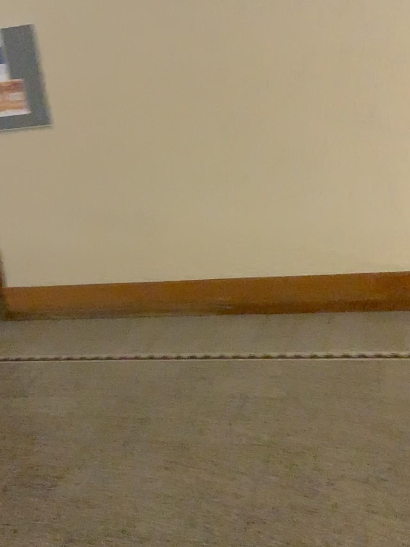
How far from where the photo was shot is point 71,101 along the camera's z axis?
4.41 metres

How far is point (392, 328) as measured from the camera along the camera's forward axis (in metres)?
3.98

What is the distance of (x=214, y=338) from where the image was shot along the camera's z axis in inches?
164

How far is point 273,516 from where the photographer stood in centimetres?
256

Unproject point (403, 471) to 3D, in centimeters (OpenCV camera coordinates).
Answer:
(71, 71, 271)

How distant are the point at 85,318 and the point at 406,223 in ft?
6.75

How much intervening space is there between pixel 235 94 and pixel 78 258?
4.84ft

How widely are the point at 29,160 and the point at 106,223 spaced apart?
63cm

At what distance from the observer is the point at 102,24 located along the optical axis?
4.20 meters

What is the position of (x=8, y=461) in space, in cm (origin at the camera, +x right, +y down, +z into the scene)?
(-83, 79, 316)

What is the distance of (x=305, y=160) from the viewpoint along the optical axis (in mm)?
4120

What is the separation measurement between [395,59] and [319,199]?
2.81 ft

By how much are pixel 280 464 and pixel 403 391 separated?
751 millimetres

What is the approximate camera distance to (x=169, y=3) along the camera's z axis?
405 cm

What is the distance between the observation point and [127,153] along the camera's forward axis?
441 cm

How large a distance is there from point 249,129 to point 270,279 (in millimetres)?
896

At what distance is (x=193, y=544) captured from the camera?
2476mm

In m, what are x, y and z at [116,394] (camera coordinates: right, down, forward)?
(-0.43, 0.59, 3.64)
